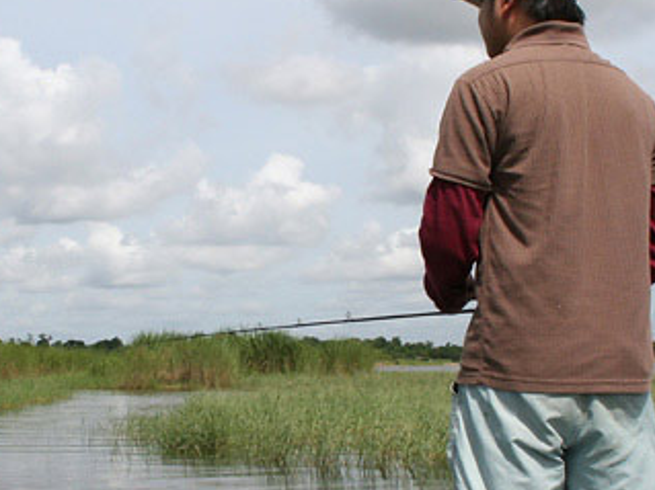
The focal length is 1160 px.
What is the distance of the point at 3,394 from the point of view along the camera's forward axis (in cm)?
2402

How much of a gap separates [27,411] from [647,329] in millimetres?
20575

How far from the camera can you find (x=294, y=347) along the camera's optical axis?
30.2 meters

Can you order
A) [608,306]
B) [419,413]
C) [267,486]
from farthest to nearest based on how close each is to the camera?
[419,413] > [267,486] > [608,306]

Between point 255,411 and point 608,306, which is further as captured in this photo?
point 255,411

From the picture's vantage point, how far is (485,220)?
301 cm

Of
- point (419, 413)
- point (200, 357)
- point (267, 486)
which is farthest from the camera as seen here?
point (200, 357)

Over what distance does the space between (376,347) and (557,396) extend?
3137 cm

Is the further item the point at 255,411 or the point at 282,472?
the point at 255,411

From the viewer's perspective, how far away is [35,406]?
23.7m

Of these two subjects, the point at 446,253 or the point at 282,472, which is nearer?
the point at 446,253

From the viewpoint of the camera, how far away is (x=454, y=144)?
9.69 ft

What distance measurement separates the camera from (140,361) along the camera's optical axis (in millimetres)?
29100

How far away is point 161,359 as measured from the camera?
92.9 ft

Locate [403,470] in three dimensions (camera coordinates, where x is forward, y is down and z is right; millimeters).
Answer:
(11311, 2194, 725)

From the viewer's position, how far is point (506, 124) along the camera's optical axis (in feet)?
9.62

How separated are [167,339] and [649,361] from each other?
88.6 ft

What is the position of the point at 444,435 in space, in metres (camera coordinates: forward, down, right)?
(12.06, 1.97, 1.19)

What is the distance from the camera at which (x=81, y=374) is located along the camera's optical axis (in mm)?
35382

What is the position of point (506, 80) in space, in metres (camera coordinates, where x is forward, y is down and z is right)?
(2.95, -0.40, 0.43)

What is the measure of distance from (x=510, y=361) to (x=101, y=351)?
106ft

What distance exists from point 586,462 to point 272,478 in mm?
8495

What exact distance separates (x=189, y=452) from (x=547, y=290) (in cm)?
1113
